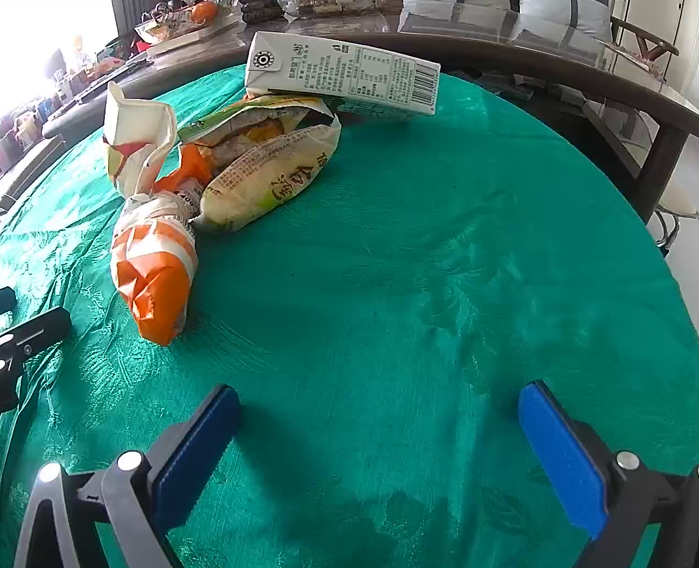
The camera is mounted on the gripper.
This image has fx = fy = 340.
[request] Check whether the distance from the camera to point (213, 323) exceeds 80 mm. (Y/N)
[reply] Y
[request] Say which is nearer to the lens: point (172, 355) or point (271, 277). Answer in a sentence.
[reply] Point (172, 355) is nearer.
[request] Give me the range from the camera to point (525, 287). Answer in a sentence.
[reply] I'd estimate 129 mm.
